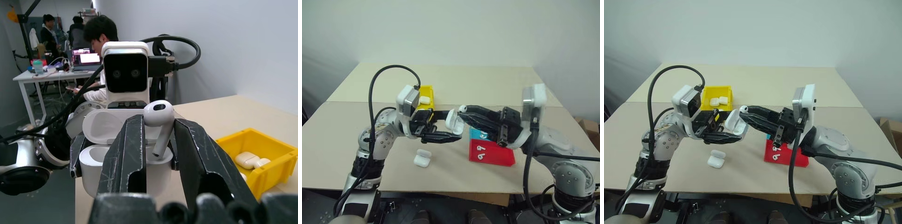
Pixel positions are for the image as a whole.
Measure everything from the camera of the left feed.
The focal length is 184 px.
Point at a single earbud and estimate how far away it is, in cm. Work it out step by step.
Position in the image: (157, 122)
Endpoints: (155, 101), (167, 147)
Size in the image = sqrt((167 - 155)^2 + (147 - 101)^2) = 48 px
Actual size: about 2.7 cm
Distance from the camera = focal length * actual size / size in the image = 184 * 2.7 / 48 = 10.3 cm
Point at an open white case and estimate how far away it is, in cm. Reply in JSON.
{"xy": [91, 171], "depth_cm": 10.5}
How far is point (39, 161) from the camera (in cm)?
26.8
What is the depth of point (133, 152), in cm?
6.4
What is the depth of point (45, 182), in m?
0.271
